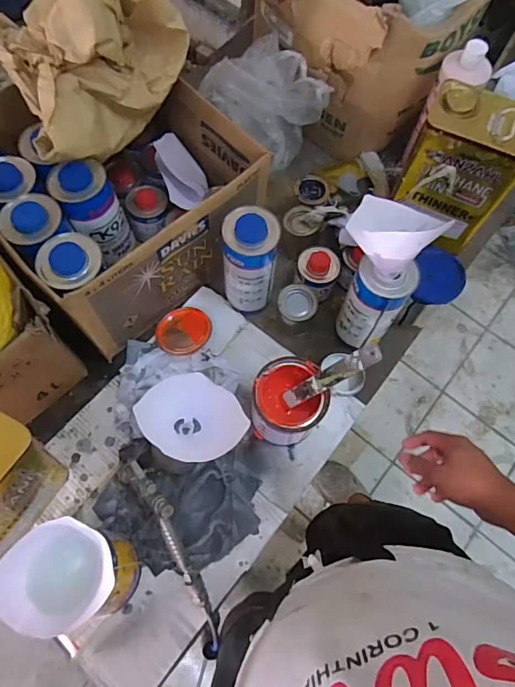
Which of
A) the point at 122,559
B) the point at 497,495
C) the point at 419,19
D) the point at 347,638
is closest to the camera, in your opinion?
the point at 347,638

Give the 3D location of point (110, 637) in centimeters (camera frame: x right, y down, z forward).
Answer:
(-19.6, 39.3, 58.7)

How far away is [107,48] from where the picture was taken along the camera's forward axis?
57.7 centimetres

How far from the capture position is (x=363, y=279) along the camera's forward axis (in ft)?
1.985

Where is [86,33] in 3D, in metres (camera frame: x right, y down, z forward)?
(-0.214, -0.387, 0.549)

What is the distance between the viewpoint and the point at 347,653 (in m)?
0.293

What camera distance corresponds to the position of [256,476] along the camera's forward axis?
67.4cm

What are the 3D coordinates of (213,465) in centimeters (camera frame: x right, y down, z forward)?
(-6.7, 18.6, 67.0)

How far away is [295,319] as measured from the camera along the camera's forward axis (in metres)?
0.729

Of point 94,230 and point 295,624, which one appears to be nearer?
point 295,624

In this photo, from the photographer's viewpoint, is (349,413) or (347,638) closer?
(347,638)

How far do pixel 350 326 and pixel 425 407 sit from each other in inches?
34.04

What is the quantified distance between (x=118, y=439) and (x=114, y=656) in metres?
0.285

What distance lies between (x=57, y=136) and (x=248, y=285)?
13.02 inches

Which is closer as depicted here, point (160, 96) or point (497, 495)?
point (497, 495)

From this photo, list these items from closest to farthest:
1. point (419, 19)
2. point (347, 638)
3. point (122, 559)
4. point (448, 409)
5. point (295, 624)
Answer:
point (347, 638)
point (295, 624)
point (122, 559)
point (419, 19)
point (448, 409)

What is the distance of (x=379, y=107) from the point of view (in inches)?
31.82

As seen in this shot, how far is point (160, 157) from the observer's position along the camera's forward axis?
0.743 metres

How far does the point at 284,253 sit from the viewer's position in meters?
0.832

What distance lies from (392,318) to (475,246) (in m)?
0.317

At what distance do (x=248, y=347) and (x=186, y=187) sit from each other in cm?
29.2

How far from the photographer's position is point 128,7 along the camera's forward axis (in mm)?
662

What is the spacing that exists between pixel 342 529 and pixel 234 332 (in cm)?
38.0
